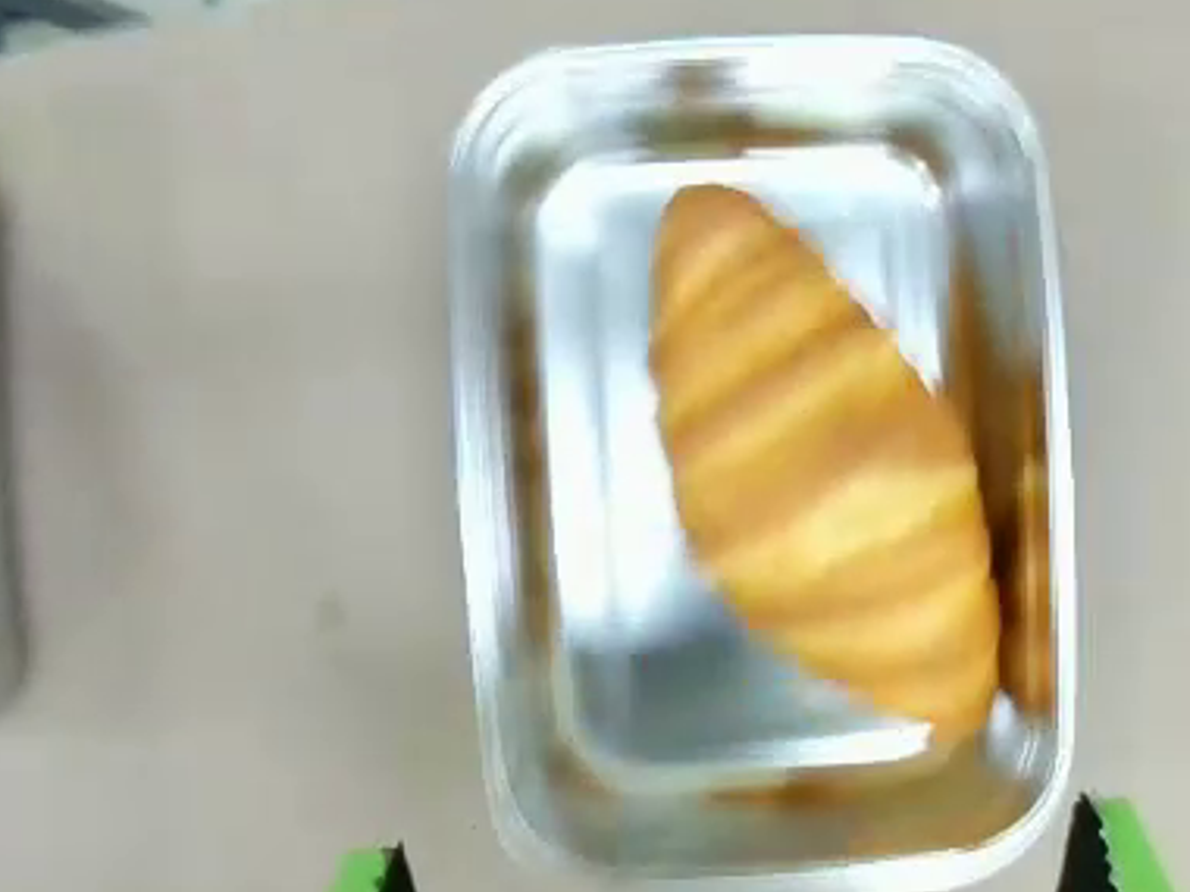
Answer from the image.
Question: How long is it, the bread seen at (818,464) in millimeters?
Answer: 117

